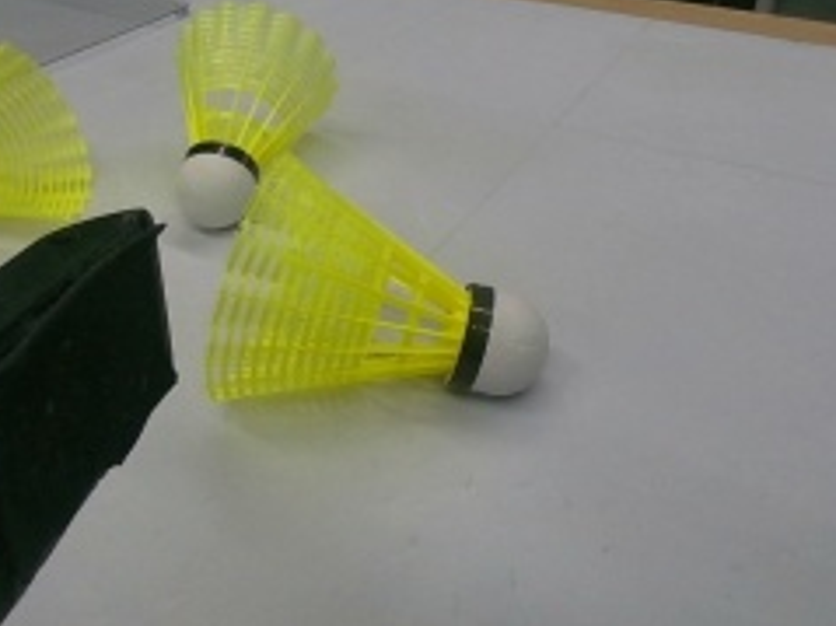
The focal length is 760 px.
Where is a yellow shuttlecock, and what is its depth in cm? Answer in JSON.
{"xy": [257, 68], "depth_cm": 27.6}
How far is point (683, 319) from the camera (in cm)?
22.8
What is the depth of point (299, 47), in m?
0.285
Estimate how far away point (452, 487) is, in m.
0.178
